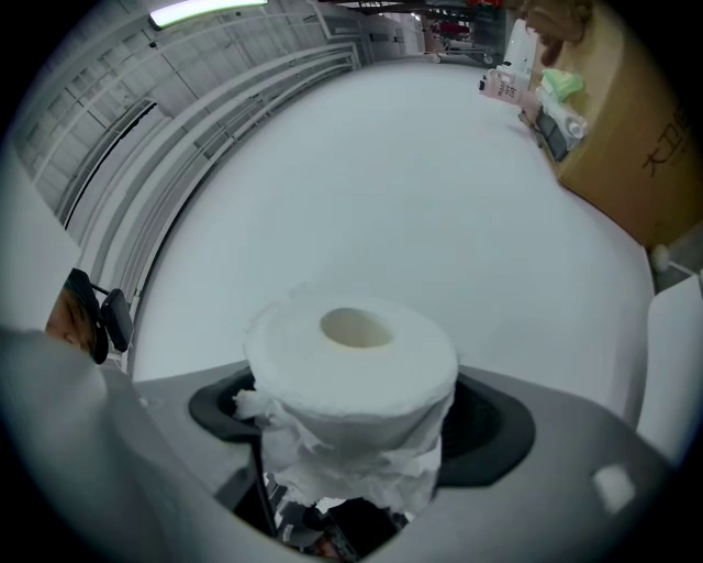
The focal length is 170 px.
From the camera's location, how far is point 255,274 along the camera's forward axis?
43.4 centimetres

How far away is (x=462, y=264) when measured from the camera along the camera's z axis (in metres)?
0.297

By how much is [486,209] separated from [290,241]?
1.677 ft

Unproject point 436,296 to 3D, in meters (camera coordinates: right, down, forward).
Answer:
(0.160, 0.030, 0.293)

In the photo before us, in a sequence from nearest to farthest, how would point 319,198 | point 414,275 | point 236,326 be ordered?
point 414,275 → point 236,326 → point 319,198

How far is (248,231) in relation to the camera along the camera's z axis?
519mm

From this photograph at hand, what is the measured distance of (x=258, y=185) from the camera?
633mm

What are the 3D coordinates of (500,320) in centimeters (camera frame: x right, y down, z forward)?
(27.5, 7.4, 24.2)

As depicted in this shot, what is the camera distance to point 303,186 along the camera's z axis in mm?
520

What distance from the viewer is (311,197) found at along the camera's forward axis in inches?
19.05

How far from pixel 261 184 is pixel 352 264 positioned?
0.621 metres

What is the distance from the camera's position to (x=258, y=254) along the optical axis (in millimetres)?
459

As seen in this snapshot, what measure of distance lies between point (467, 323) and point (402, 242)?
20.9 cm

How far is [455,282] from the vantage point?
291 mm

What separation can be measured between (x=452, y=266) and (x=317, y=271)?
0.950ft

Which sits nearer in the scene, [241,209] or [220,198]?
[241,209]

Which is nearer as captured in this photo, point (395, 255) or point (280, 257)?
point (395, 255)
